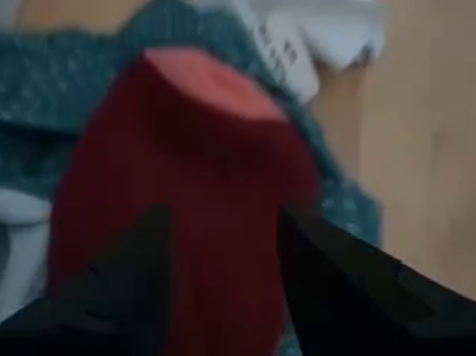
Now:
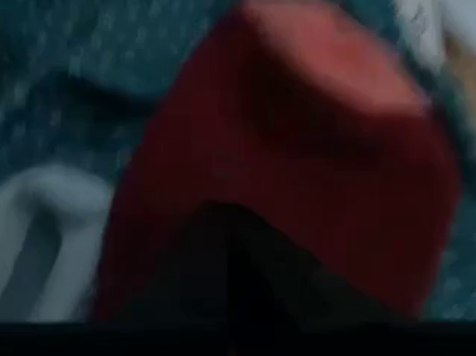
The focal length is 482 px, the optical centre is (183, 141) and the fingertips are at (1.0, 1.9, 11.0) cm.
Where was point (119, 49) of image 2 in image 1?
[45, 99]
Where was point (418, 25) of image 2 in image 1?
[290, 54]
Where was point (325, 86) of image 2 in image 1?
[208, 106]
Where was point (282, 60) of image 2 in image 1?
[176, 90]
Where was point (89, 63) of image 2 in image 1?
[21, 111]
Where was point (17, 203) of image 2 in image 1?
out of view
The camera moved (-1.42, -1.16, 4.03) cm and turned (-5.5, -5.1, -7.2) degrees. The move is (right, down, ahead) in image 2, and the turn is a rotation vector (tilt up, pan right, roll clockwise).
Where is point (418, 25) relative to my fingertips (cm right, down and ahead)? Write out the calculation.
In image 1: (290, 54)
Lens distortion: small
Without the rotation = (290, 54) rotated by (5.5, 5.1, 7.2) degrees = (352, 20)
Parallax in x = 352 − 418 = -66 px
Pixels from centre = 352 − 183 = 169 px
Depth = (focal length × move right − pixels from centre × move ahead) / parallax = (482 × (-1.42) − 169 × 4.03) / (-66) = (-684.44 − 681.07) / (-66) = -1365.51 / (-66) = 20.7 cm
Right of the camera ≈ 10.2 cm
Down from the camera ≈ -5.0 cm
From the fingertips = (right, down, depth) − fingertips = (10.2, -5.0, 20.7) − (1.0, 1.9, 11.0) = (9.2, -6.9, 9.7) cm
Between the fingers? no
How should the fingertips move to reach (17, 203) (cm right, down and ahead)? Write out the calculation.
In image 1: out of view, so can't triangulate
Depth ≈ 10.4 cm
Right of the camera = (x − centre x) × depth / focal length = (17 − 183) × 10.4 / 482 = -3.6 cm
Down from the camera = (y − centre y) × depth / focal length = (203 − 141) × 10.4 / 482 = 1.3 cm
From the fingertips = (right, down, depth) − fingertips = (-3.6, 1.3, 10.4) − (1.0, 1.9, 11.0) = (-4.6, -0.6, -0.6) cm
Between the fingers? maybe
